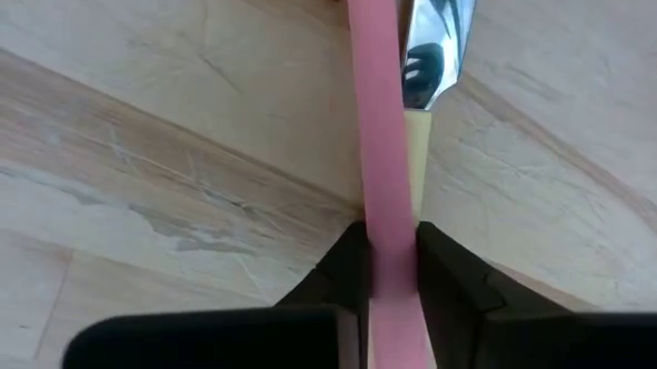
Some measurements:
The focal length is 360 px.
Under 10 cm from my fingertips to the pink utensil located at (376, 101)?
A) No
B) Yes
Answer: B
Under 3 cm from my fingertips to the yellow-handled knife located at (440, 25)?
A) Yes
B) No
Answer: B
